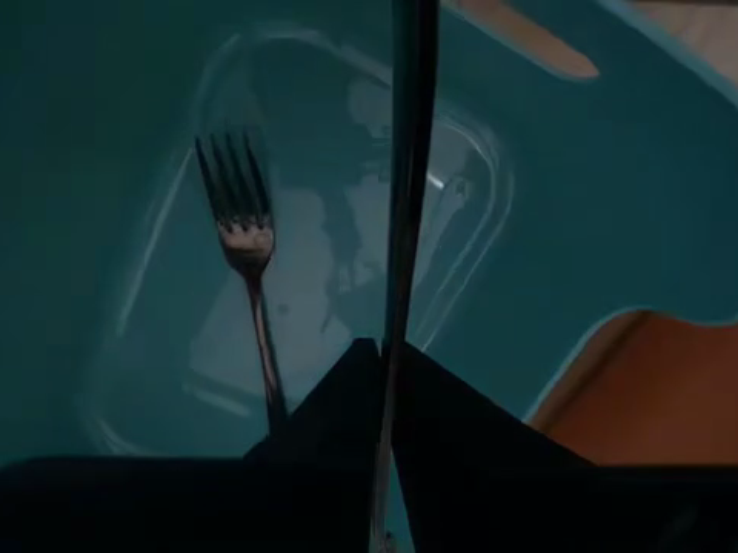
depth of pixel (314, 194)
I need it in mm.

approx. 219 mm

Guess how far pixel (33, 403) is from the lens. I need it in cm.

approx. 18.2 cm

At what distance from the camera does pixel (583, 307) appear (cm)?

approx. 17.9 cm

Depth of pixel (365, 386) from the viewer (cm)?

approx. 8.0 cm

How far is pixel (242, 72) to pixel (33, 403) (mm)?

approx. 151 mm

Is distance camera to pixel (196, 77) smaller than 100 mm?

nope

